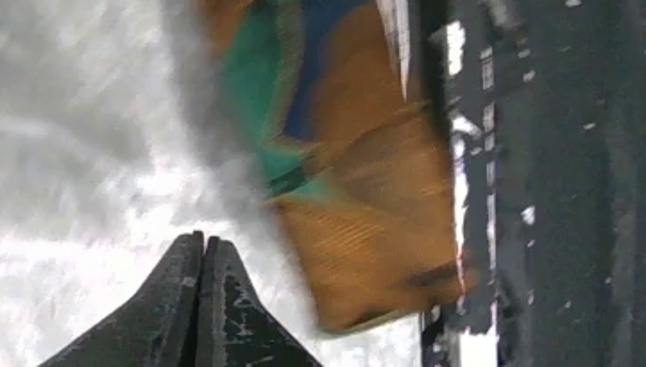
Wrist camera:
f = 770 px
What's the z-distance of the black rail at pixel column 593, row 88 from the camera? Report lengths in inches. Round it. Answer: 8 inches
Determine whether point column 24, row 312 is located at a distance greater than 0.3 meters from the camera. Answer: no
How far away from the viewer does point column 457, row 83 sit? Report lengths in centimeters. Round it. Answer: 19 centimeters
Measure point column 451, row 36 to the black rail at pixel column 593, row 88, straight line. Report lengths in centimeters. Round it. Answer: 4 centimeters
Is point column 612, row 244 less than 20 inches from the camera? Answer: yes
